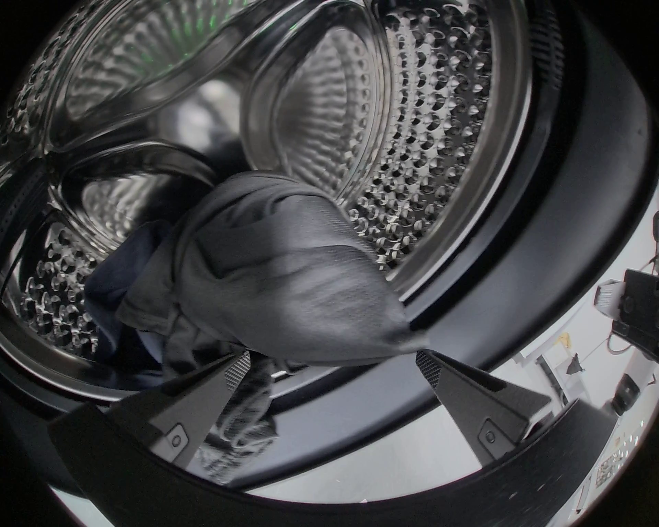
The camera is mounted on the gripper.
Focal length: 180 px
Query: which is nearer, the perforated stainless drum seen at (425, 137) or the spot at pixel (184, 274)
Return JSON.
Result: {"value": "spot at pixel (184, 274)"}
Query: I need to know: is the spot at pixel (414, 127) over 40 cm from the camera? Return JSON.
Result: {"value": false}
